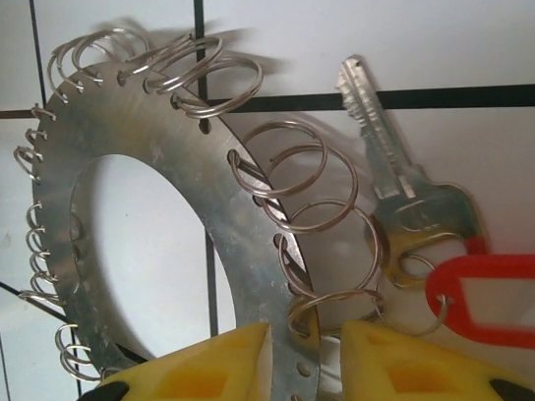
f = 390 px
Operator: Relative to the gripper, how far over to the left or right is the key?
[A] left: 0.024 meters
[B] right: 0.024 meters
Robot: [B] right: 0.024 meters
Operator: How far is the white tile at [11, 89] laterally from where the fingertips are?
[A] left: 0.140 meters
[B] right: 0.140 meters
Robot: [A] left: 0.140 meters
